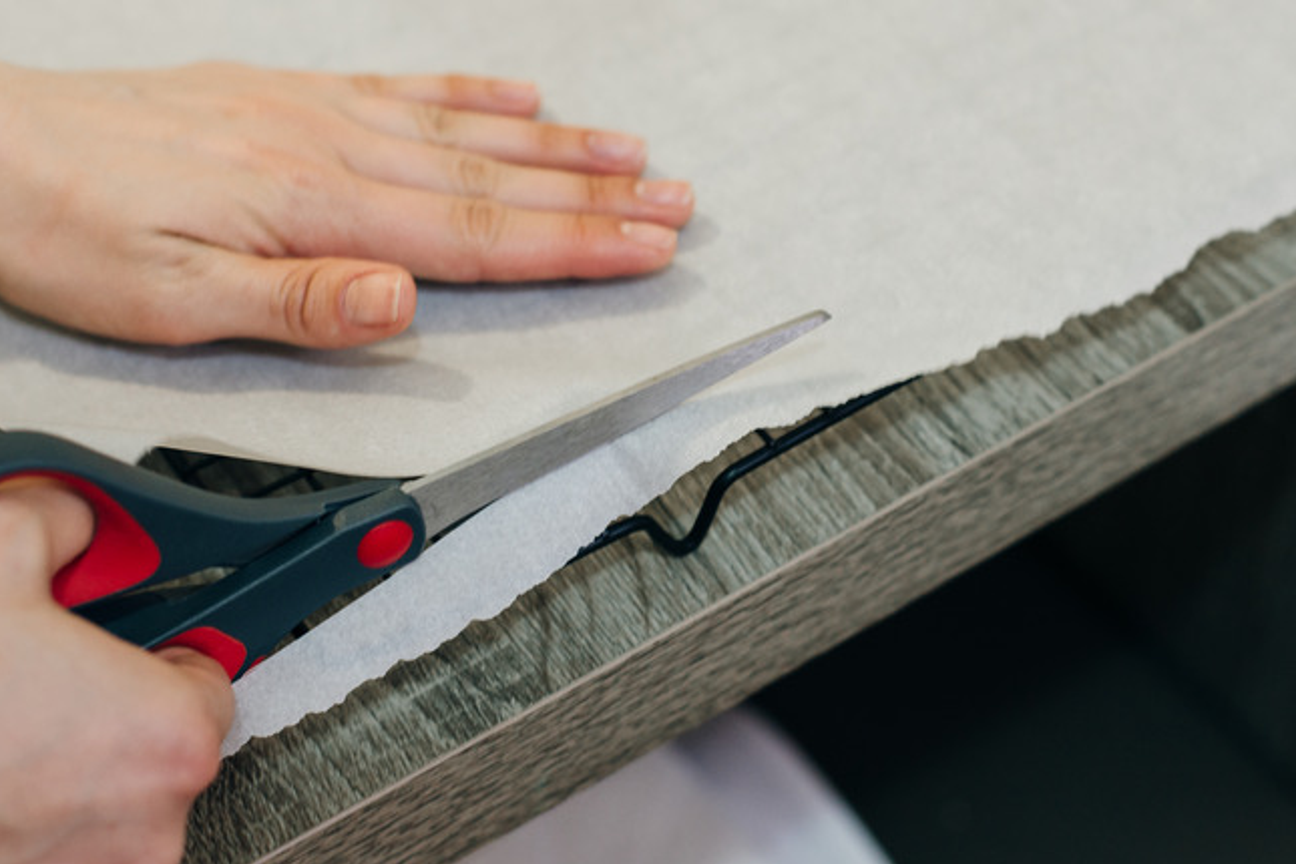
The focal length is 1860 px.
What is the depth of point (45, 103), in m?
0.462
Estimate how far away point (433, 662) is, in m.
0.405
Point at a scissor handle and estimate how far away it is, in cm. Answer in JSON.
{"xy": [121, 513], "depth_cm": 36.7}
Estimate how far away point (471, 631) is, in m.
0.409
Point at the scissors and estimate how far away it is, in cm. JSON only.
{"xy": [278, 529], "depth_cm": 38.5}
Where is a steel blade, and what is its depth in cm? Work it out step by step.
Location: (587, 428)
Edges: (422, 509), (828, 316)
Span in pixels = sqrt((828 - 422)^2 + (509 - 316)^2) = 450 px
Actual span ≈ 10.0 cm
Distance from the camera = focal length * actual span / span in pixels = 1860 * 10.0 / 450 = 41.3 cm
